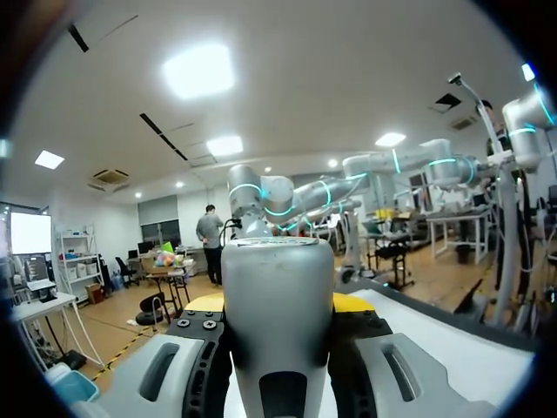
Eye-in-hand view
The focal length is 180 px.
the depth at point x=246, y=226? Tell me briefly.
About 0.46m.
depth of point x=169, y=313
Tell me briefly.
About 1.92m.
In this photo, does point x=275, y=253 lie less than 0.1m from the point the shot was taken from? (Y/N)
Y
